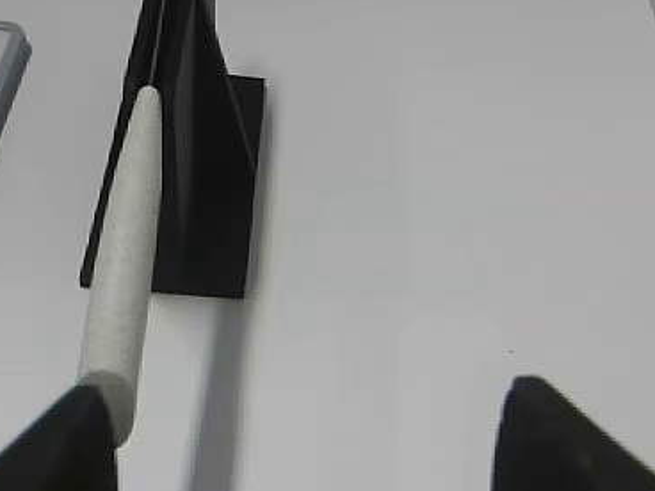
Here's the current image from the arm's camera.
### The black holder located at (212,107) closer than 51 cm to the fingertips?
Yes

